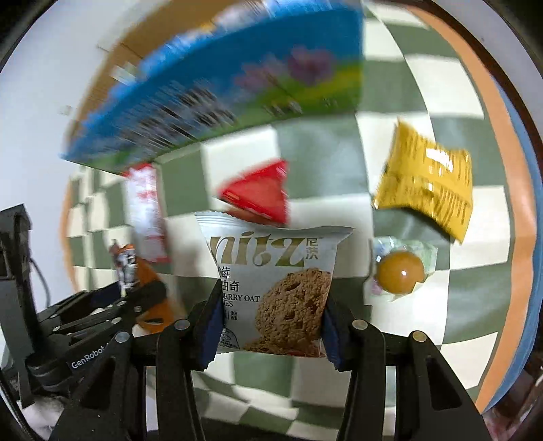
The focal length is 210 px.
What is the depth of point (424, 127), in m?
0.131
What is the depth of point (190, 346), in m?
0.067
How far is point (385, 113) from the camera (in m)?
0.144
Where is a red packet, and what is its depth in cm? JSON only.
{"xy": [259, 193], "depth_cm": 17.0}
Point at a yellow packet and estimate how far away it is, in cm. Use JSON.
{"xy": [427, 178], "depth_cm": 12.9}
